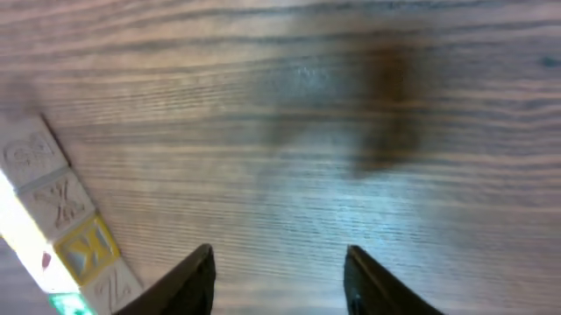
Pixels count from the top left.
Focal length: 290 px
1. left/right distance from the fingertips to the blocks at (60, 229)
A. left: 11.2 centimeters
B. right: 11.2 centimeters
A
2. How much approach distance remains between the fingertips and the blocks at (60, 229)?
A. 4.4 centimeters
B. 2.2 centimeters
A
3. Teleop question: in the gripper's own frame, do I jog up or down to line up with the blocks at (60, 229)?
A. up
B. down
B
